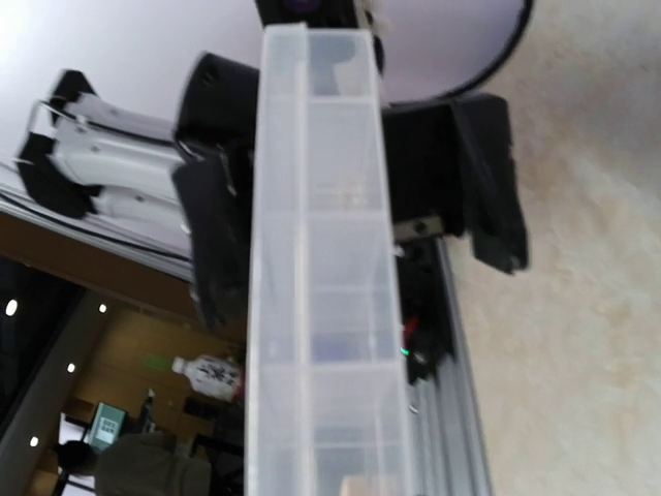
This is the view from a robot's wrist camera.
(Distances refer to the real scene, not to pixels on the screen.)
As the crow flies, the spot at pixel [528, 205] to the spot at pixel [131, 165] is thirty-one centimetres.
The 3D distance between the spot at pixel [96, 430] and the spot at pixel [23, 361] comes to two hundred twenty-five centimetres.
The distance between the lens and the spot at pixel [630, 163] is thirty centimetres.
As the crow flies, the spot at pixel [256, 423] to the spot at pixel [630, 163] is thirty-one centimetres.
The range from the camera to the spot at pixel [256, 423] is nine centimetres.
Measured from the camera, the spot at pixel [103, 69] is sixty-two centimetres away.
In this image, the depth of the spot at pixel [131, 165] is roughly thirty-eight centimetres.
